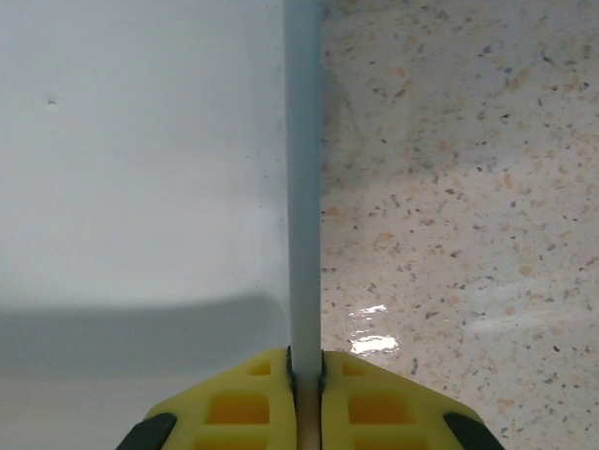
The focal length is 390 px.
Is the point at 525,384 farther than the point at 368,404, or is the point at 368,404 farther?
the point at 525,384

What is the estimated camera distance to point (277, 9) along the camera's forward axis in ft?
0.381

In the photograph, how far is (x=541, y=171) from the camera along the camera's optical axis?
13.4 centimetres

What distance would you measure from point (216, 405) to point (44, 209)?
0.104m

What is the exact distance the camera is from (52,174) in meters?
0.129

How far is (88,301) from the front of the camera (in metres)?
0.143

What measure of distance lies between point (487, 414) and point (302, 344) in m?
0.136

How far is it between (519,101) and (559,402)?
0.422 feet

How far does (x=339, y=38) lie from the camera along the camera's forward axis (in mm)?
122

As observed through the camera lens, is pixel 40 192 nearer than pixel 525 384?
Yes

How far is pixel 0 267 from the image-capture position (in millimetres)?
138

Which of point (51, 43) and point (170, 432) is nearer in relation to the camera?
point (170, 432)

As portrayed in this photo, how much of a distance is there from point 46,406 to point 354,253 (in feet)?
0.464

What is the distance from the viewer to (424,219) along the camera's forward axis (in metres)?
0.138

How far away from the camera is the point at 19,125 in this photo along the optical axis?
0.409 feet

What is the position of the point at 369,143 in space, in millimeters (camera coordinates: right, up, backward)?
(24, 28, -131)

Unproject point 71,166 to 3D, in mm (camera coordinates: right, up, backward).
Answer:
(-77, 20, -129)

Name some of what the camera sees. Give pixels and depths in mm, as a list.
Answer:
- table (370, 328): 151 mm
